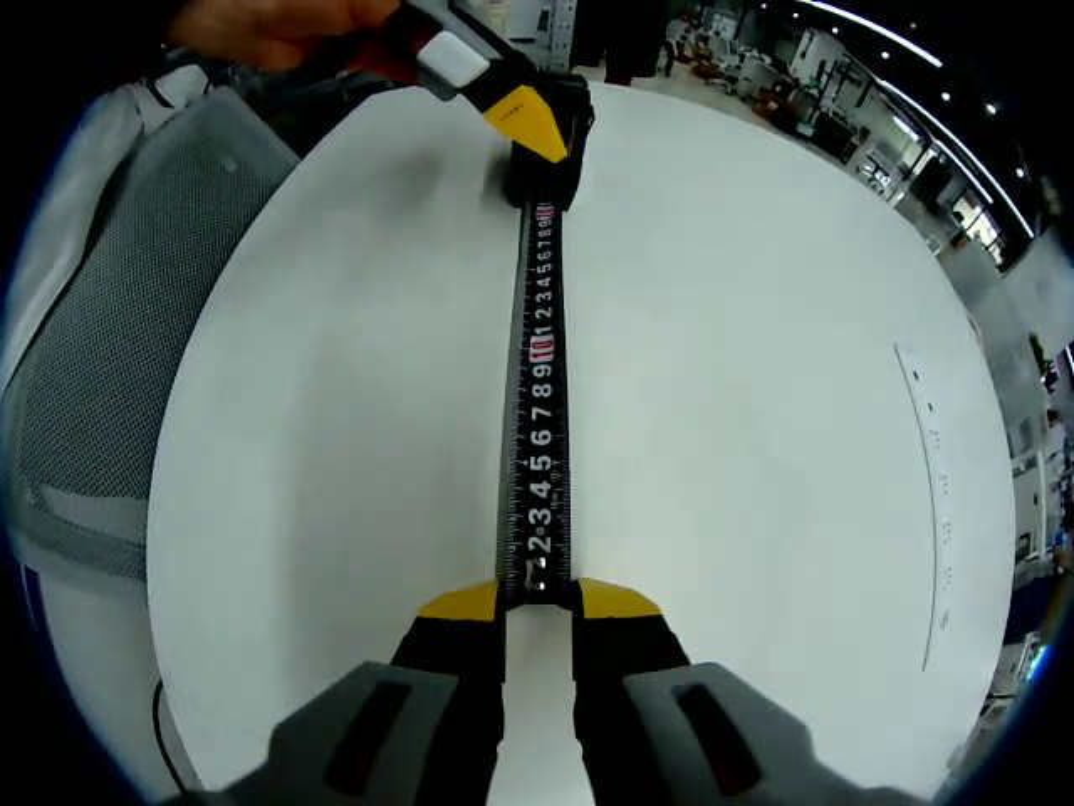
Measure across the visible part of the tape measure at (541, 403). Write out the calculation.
Actual span: about 2.4 cm
Edges: (507, 403), (566, 403)
Apparent span = 566 - 507 = 59 px
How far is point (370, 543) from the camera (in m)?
0.13
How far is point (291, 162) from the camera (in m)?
0.23
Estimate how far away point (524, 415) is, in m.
0.14
